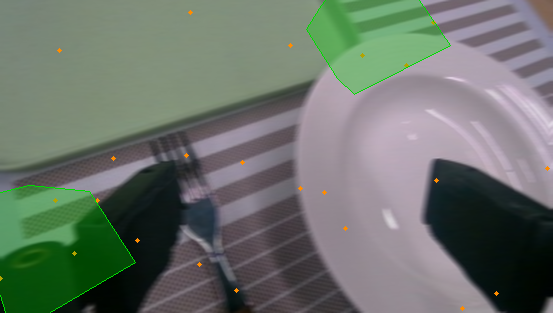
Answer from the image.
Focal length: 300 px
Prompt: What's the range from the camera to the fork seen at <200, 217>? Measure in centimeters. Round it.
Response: Approximately 17 centimeters.

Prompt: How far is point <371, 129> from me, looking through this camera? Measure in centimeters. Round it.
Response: Approximately 21 centimeters.

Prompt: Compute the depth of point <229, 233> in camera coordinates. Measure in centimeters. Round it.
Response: Approximately 18 centimeters.

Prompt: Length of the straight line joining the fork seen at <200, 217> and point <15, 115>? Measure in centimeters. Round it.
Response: Approximately 12 centimeters.

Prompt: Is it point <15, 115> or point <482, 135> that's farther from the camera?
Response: Point <482, 135>.

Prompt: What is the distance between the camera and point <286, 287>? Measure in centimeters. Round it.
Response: Approximately 17 centimeters.

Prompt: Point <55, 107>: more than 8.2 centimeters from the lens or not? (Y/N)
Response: Y.

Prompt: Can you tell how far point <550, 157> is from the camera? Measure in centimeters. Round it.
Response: Approximately 21 centimeters.

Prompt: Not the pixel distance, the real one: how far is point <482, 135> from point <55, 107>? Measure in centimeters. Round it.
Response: Approximately 29 centimeters.

